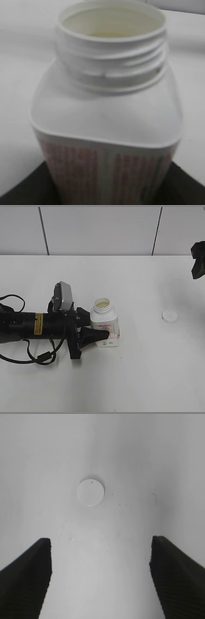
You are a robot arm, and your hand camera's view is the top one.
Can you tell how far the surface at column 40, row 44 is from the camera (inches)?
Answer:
12.3
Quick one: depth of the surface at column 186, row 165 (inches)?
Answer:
6.3
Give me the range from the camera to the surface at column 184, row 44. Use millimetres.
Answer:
354
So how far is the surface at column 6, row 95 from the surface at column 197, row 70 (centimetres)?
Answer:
24.2
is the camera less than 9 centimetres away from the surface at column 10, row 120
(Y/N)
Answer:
N.
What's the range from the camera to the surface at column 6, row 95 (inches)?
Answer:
8.4
